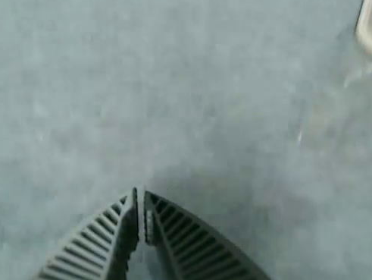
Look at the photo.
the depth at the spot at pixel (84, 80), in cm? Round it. Approx. 21 cm.
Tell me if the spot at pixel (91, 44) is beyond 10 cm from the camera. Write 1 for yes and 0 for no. 1
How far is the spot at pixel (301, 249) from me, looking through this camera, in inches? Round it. Approx. 7 in.
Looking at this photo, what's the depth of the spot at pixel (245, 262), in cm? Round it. Approx. 9 cm.
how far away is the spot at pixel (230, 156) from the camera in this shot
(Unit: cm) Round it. Approx. 19 cm.
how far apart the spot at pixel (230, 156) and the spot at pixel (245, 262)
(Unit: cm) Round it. Approx. 10 cm.
